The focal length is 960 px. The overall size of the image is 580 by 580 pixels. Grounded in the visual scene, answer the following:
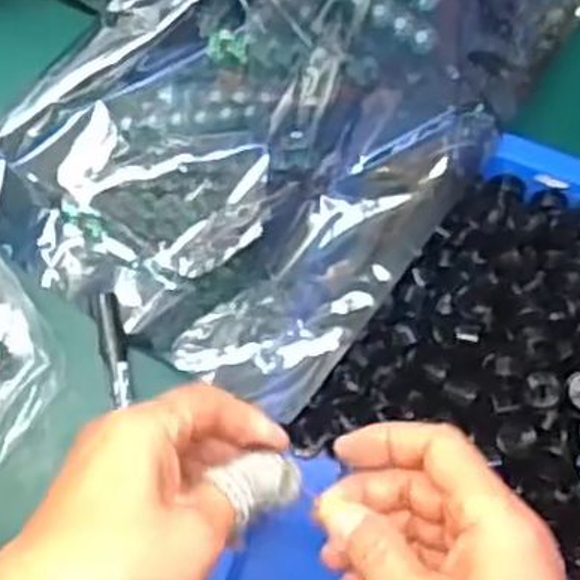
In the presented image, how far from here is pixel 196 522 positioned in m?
0.325

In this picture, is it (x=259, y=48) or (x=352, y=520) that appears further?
(x=259, y=48)

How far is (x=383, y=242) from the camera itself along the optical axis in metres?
0.536

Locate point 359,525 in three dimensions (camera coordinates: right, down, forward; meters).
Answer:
(0.027, 0.091, 0.370)

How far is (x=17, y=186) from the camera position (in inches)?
21.02

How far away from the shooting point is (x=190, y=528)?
0.323 metres

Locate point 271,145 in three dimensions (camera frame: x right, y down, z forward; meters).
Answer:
(-0.011, -0.081, 0.554)

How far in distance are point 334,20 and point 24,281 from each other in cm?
22.7

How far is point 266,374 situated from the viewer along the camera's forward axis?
19.63 inches

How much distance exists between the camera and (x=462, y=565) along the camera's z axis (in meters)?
0.344

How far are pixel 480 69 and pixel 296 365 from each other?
209 millimetres

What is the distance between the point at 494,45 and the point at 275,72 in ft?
0.420

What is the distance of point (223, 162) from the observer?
21.61 inches

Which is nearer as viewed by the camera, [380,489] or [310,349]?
[380,489]

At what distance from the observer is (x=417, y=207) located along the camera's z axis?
1.748 feet

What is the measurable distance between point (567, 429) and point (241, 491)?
235 millimetres

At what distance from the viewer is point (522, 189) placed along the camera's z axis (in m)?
0.589

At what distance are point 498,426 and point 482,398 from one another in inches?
0.67

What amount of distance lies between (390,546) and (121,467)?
108 millimetres

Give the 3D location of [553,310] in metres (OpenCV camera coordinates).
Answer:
(0.142, 0.012, 0.547)

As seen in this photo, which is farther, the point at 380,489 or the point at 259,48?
the point at 259,48

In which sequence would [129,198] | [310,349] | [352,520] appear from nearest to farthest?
1. [352,520]
2. [310,349]
3. [129,198]

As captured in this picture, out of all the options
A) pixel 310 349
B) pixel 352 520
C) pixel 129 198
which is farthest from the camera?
pixel 129 198
